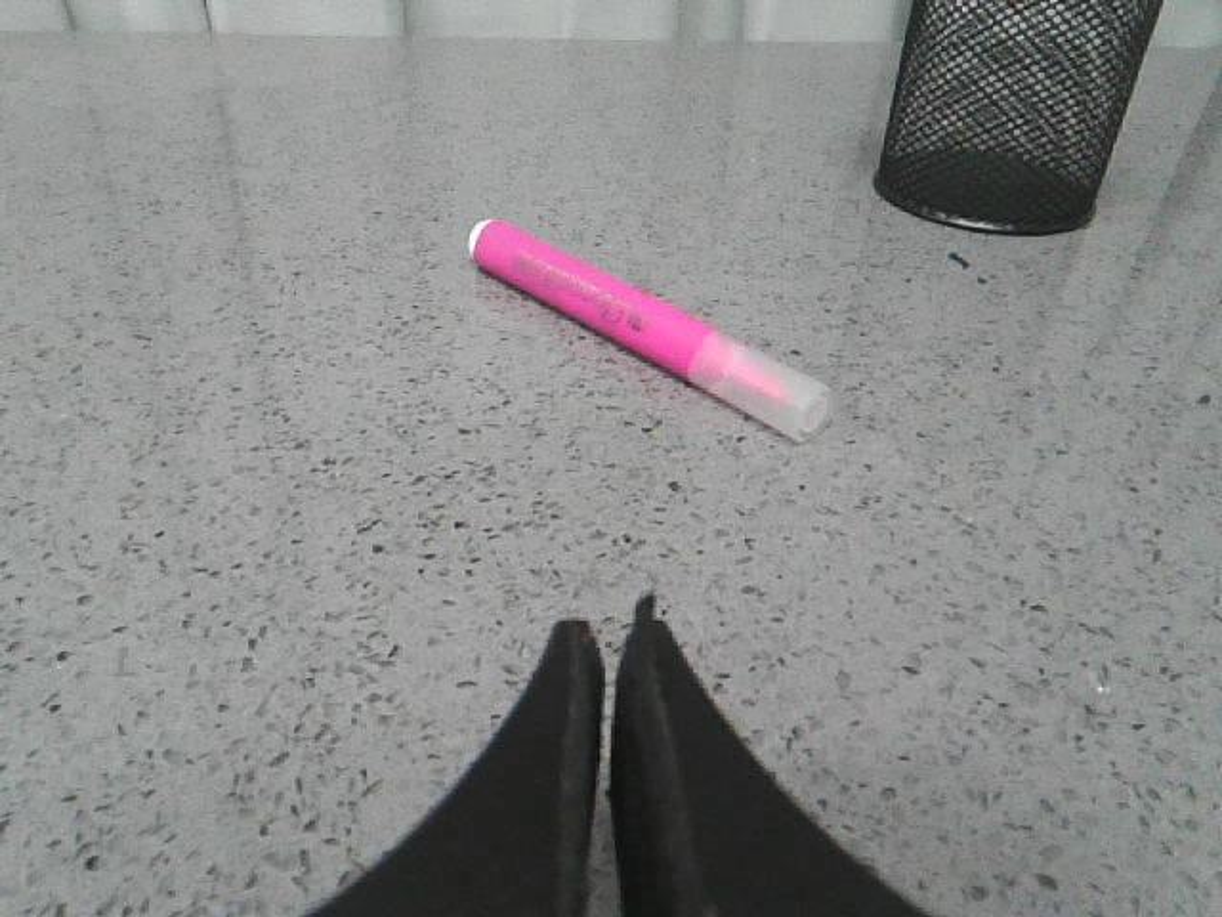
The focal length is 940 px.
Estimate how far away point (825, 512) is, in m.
0.209
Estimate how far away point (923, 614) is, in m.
0.185
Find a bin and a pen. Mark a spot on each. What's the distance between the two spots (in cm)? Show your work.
Bin: at (1011, 104), depth ≈ 32.9 cm
Pen: at (648, 329), depth ≈ 25.3 cm
Offset in the image plane ≈ 15.4 cm
Depth offset = 32.9 - 25.3 = 7.6 cm
Distance = √(offset in the image plane² + depth offset²) = √(15.4² + 7.6²) = 17.2 cm
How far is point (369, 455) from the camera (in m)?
0.220
